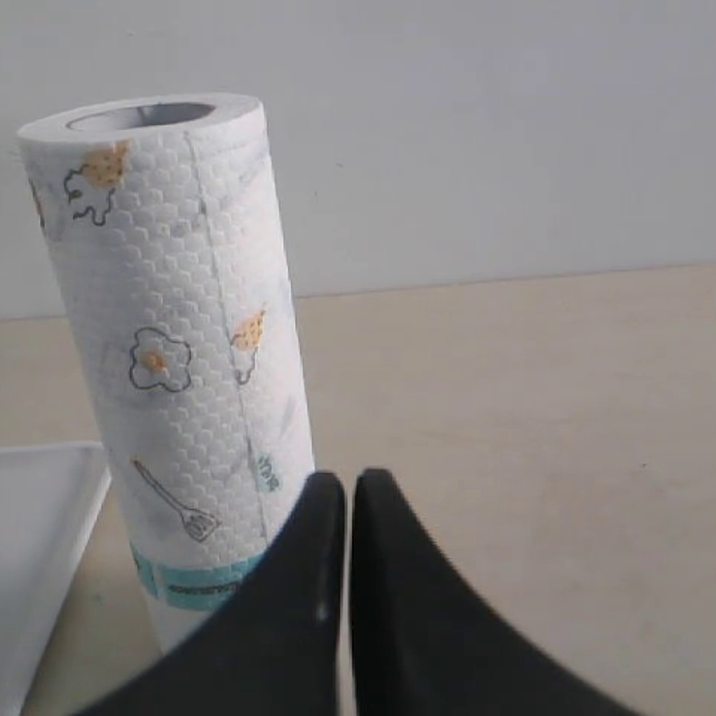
L/R of the embossed roll seen at x=155, y=194 w.r.t. gripper ... Left
EE-frame vertical error the embossed roll seen at x=155, y=194 ... Up by 32 mm
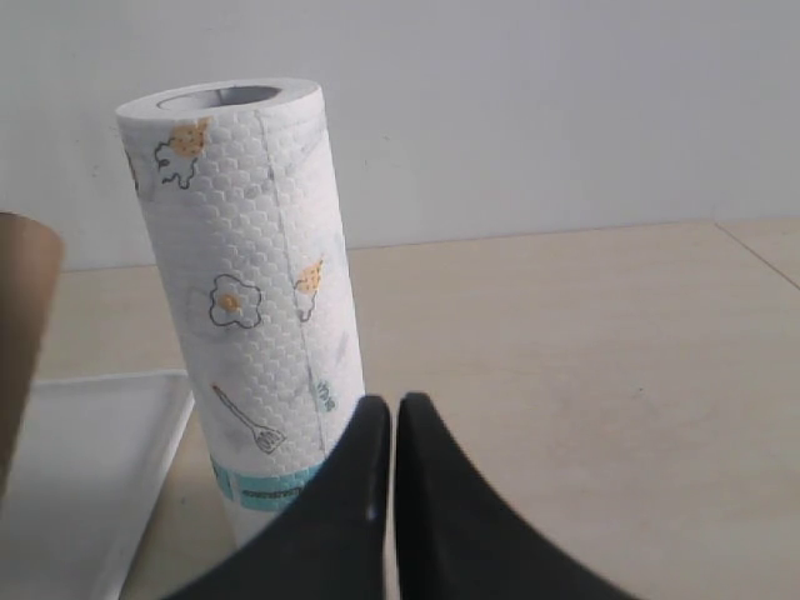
L/R of the tray seen at x=101, y=436 w.r.t. gripper ... Left
EE-frame vertical error the embossed roll seen at x=231, y=163 ... Up by 32 mm
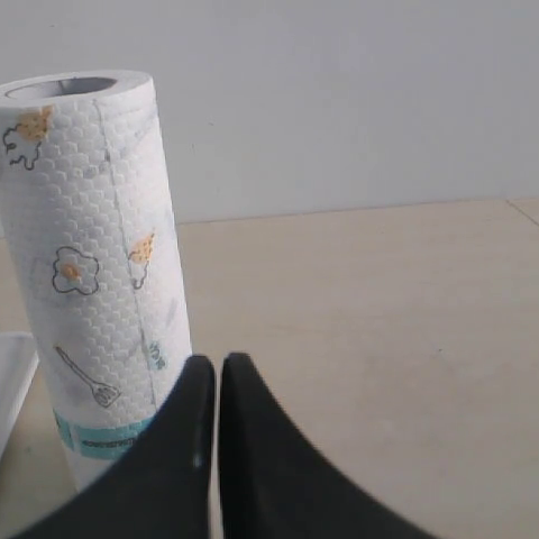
L/R of the embossed roll seen at x=72, y=148 w.r.t. gripper ... Left
EE-frame vertical error the embossed roll seen at x=72, y=148 ... Up by 31 mm
